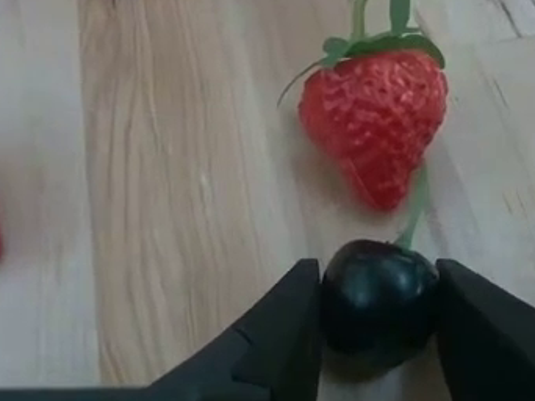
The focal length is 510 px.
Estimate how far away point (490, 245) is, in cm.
11.9
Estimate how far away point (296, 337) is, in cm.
7.2
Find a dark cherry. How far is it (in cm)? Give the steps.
Position in the image: (380, 278)
Endpoints: (379, 242), (379, 373)
Size in the image = 373 − 242 = 131 px
Actual size ≈ 2.7 cm
Depth = focal length × actual size ÷ size in the image = 510 × 2.7 ÷ 131 = 10.5 cm
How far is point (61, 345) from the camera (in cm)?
10.5
